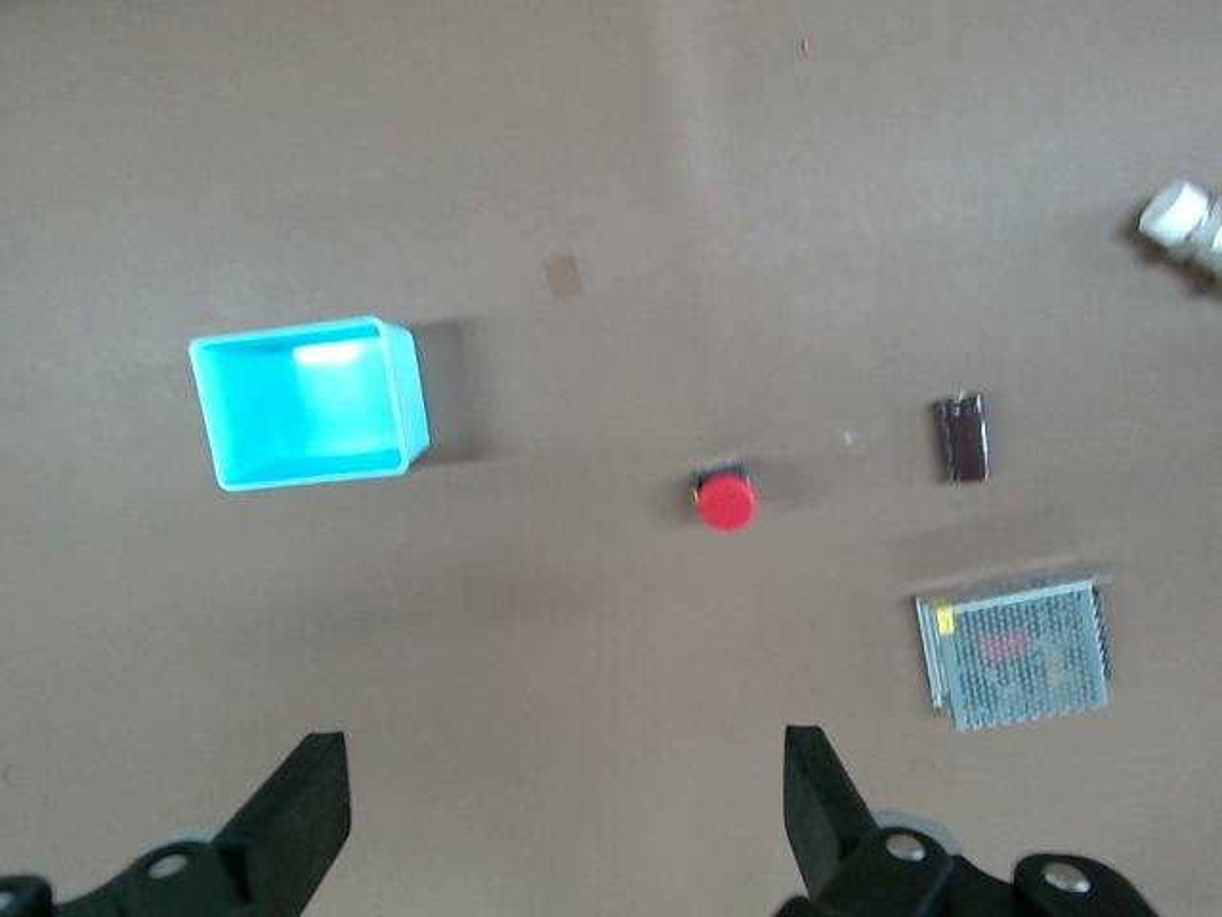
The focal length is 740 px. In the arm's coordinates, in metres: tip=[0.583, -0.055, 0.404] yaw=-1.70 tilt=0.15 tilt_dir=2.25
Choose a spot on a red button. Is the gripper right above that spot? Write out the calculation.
Red button: at (728, 495)
Where the gripper would land: (660, 441)
Gap right in the picture: about 0.049 m
Gap up in the picture: about -0.026 m
Picture right, in the arm's axes = (cos(yaw), sin(yaw)) = (cos(-1.70), sin(-1.70)) = (-0.129, -0.992)
Picture up, in the arm's axes = (-sin(yaw), cos(yaw)) = (0.992, -0.129)
Move = gap right * picture right + gap up * picture up = 0.049 * (-0.129, -0.992) + (-0.026) * (0.992, -0.129) = (-0.032, -0.045) m
New position = tip + move = (0.583, -0.055) + (-0.032, -0.045) = (0.551, -0.100) m
Distance to move = sqrt((-0.032)^2 + (-0.045)^2) = 0.055 m
Lined up (within 0.02 m)? 0.055 >= 0.02, so no
